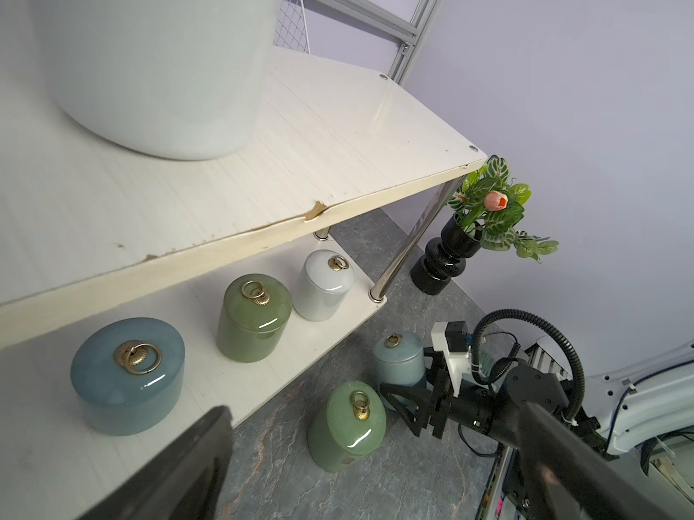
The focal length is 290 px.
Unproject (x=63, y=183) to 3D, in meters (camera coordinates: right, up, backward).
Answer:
(-0.089, 0.023, -0.099)

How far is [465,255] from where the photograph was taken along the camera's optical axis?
0.62 metres

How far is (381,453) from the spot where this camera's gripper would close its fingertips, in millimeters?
395

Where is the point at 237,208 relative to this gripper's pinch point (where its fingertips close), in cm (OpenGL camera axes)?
(-5.1, 6.9, -2.7)

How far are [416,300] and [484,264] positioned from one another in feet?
0.84

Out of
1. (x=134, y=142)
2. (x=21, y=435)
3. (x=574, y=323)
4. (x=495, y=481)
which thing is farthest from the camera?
(x=574, y=323)

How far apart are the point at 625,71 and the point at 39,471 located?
0.95m

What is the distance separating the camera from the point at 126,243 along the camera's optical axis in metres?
0.09

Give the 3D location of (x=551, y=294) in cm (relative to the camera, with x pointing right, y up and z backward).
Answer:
(51.1, -7.9, -69.3)

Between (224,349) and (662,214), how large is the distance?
80.0cm

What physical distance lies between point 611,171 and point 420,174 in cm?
59.6

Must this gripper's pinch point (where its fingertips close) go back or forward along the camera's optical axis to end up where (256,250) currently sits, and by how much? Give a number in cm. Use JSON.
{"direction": "forward", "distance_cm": 3.3}

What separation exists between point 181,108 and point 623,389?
18.90 inches

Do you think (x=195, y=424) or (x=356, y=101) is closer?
(x=195, y=424)

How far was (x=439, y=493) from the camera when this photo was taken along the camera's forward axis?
42.2 centimetres

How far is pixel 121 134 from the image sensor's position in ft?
0.37

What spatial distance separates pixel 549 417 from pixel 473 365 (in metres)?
0.33

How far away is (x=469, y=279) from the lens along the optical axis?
81.8 centimetres

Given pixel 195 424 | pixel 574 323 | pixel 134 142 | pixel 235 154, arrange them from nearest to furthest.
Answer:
pixel 195 424, pixel 134 142, pixel 235 154, pixel 574 323

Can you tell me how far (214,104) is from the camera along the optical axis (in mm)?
114

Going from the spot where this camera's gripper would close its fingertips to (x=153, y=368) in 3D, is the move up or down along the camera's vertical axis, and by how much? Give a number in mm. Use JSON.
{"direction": "down", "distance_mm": 35}

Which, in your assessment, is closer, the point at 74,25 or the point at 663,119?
the point at 74,25

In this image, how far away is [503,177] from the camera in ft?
1.66

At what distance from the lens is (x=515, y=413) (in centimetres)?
32.2

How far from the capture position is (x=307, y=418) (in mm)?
419

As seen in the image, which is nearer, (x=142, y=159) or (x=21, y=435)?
(x=142, y=159)

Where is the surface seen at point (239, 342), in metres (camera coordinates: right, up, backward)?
(-0.118, -0.085, -0.336)
